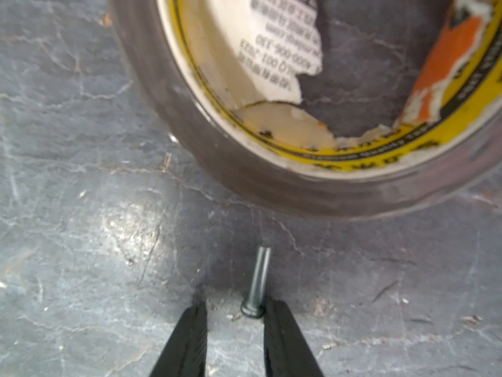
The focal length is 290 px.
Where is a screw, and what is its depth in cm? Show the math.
Location: (252, 305)
Endpoints: (250, 317), (267, 247)
Apparent size = √((267 − 250)² + (317 − 247)²) = 72 px
Physical size ≈ 2.4 cm
Distance from the camera = focal length × physical size ÷ apparent size = 290 × 2.4 ÷ 72 = 9.7 cm
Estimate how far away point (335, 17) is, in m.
0.08
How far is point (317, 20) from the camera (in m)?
0.08
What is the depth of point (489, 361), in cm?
10.3
